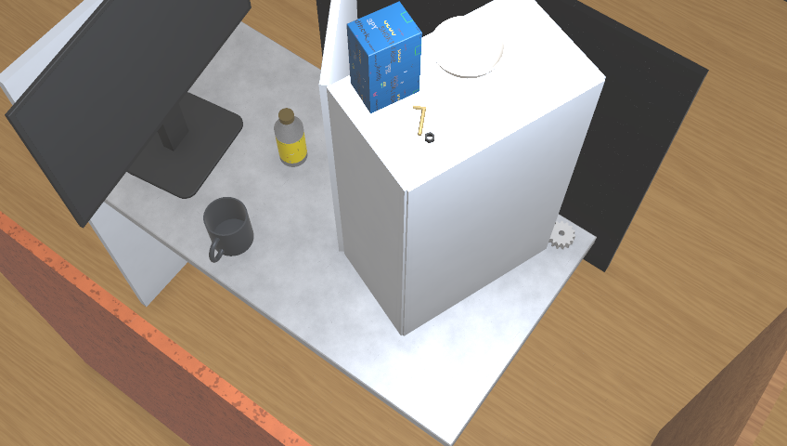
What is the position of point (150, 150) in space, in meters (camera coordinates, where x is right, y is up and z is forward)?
(-0.495, 0.148, 1.833)

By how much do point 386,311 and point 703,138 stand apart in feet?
4.831

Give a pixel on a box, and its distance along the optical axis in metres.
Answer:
(384, 57), 1.140 metres

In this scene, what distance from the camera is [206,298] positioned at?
8.107ft

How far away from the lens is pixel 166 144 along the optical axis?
1820 millimetres

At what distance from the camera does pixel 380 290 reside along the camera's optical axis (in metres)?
1.613

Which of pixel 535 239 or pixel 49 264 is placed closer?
pixel 49 264

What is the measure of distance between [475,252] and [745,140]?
5.032 feet

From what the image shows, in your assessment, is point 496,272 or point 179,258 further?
point 179,258

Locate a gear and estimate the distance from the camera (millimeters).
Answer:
(565,237), 1734 millimeters

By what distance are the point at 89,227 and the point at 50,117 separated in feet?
4.059

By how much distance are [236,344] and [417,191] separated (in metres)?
1.350

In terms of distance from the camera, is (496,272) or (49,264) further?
(496,272)

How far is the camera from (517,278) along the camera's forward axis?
5.622 ft

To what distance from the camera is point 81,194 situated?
1.566m

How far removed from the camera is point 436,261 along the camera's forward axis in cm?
144.6

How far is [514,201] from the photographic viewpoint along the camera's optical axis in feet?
4.704

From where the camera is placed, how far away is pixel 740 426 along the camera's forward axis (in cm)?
129.4

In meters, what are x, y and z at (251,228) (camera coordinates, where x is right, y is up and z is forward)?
(-0.273, -0.010, 1.732)
